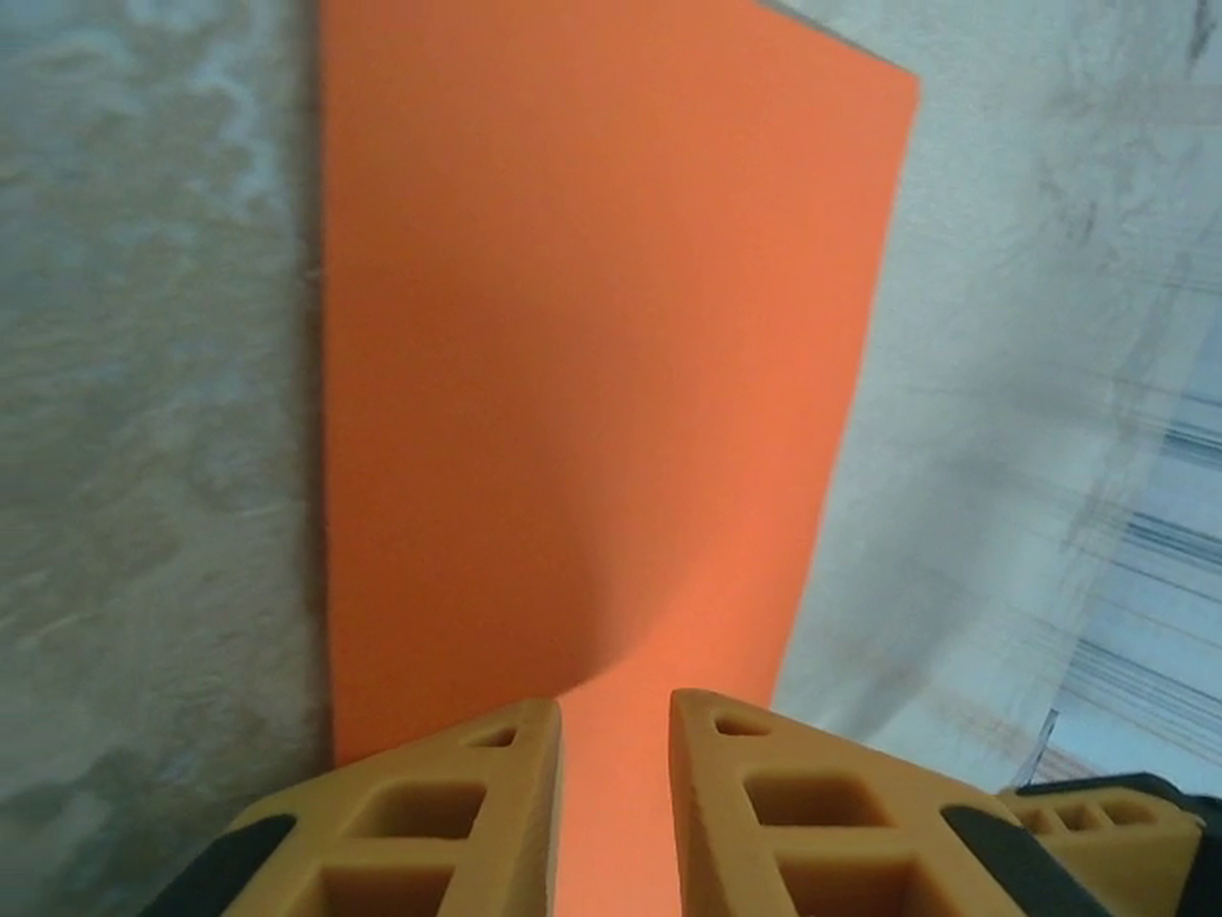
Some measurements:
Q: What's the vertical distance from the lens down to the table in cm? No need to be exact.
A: 6 cm.
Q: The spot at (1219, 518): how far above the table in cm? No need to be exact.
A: 4 cm.
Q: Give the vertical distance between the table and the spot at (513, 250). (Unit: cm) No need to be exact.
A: 0 cm.
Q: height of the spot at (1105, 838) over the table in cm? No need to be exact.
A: 6 cm.
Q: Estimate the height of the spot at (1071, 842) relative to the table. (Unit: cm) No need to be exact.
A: 5 cm.
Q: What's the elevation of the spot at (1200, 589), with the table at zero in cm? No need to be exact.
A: 5 cm.
